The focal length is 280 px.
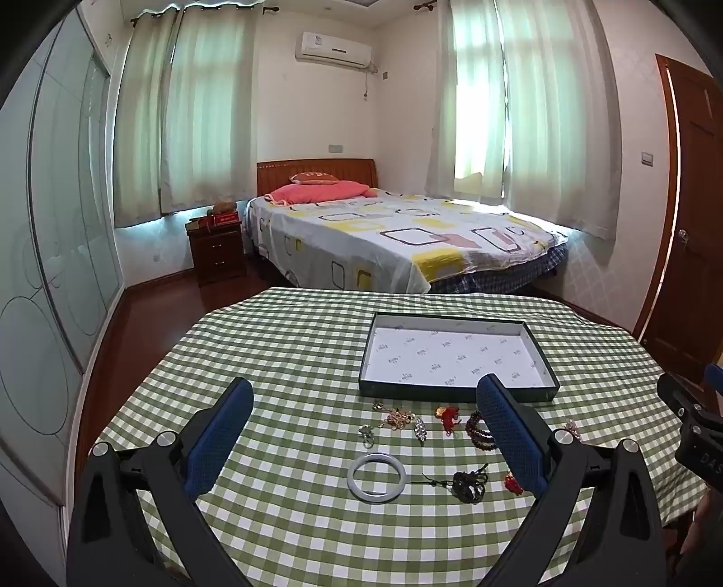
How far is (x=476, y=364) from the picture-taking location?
468 millimetres

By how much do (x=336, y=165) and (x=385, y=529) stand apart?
297.6cm

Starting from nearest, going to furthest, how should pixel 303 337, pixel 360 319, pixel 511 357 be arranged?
1. pixel 511 357
2. pixel 303 337
3. pixel 360 319

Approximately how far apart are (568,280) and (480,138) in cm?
123.8

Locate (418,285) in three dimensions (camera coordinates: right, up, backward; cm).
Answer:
(15.2, 4.8, -78.9)

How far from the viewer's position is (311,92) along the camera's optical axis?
7.243 feet

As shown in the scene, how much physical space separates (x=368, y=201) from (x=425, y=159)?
81.5cm

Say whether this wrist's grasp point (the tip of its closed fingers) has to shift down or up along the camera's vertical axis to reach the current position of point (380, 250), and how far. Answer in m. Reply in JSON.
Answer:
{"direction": "up", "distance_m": 0.203}

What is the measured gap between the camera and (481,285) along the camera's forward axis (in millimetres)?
1015

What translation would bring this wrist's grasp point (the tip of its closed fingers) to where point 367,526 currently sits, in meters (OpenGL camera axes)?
(0.003, -0.205, -0.095)

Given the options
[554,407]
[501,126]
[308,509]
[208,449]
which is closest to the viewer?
[208,449]

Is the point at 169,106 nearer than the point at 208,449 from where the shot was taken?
No

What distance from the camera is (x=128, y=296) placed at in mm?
1827

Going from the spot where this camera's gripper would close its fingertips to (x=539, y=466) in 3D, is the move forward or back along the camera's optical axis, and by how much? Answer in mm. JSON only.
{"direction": "back", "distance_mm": 73}

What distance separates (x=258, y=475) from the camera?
275 mm

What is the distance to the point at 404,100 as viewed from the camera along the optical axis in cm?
225.9

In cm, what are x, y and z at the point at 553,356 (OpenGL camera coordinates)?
(39.2, -11.3, -47.3)

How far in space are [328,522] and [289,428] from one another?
15.1cm

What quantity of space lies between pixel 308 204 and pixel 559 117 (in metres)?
1.956

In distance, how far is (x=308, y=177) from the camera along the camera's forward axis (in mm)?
2218

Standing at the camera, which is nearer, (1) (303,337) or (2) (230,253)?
(1) (303,337)

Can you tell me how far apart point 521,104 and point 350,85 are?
75.83 inches

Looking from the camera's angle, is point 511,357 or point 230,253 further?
point 230,253

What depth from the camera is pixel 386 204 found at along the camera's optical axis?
74.59 inches

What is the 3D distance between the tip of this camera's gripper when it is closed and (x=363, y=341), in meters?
0.416

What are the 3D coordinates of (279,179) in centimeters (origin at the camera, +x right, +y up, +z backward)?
(-81.3, 115.7, -235.1)

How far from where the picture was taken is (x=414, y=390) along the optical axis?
0.386 meters
